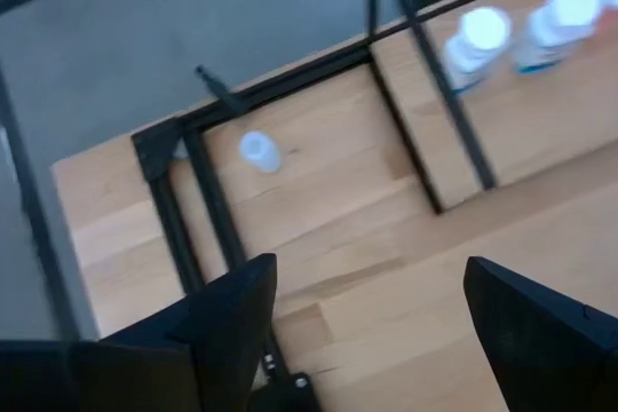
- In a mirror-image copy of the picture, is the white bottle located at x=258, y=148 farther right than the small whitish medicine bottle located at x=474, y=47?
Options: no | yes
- yes
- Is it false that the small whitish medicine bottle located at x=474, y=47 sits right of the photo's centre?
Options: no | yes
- no
